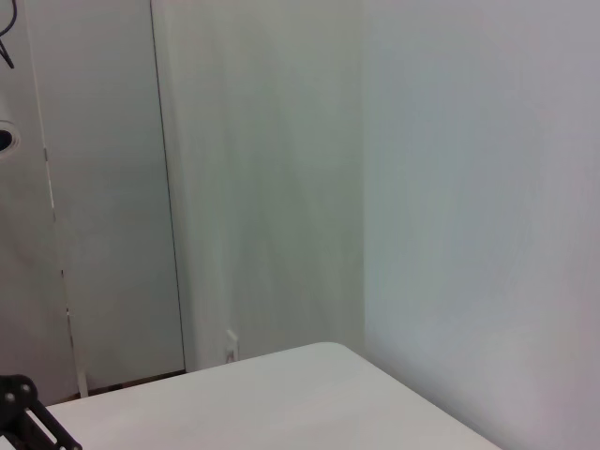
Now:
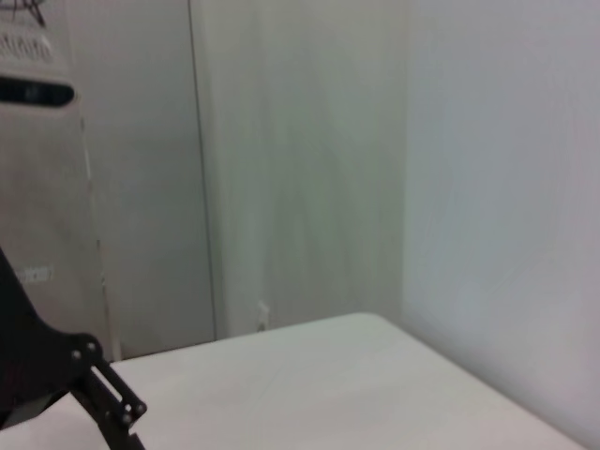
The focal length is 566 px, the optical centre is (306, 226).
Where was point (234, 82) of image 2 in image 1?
[200, 111]
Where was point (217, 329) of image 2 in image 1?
[186, 358]
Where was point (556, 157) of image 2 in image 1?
[502, 190]
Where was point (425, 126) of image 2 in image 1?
[381, 157]
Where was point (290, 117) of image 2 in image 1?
[254, 146]
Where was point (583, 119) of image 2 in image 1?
[526, 154]
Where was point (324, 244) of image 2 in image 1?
[289, 271]
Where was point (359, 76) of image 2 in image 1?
[319, 107]
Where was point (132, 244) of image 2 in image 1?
[98, 272]
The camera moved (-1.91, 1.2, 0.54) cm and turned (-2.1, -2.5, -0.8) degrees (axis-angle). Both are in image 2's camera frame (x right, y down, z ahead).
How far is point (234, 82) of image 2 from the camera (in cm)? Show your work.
In image 1: (200, 111)
Lens distortion: small
Without the rotation = (200, 111) rotated by (2.1, 2.5, 0.8) degrees = (226, 89)
Disparity in x = 226 − 234 = -8 px, too small to triangulate
Depth ≈ 136.0 cm
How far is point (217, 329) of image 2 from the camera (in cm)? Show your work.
In image 1: (186, 358)
Lens distortion: small
Without the rotation = (186, 358) rotated by (2.1, 2.5, 0.8) degrees = (211, 334)
Disparity in x = 211 − 217 = -6 px, too small to triangulate
Depth ≈ 185.9 cm
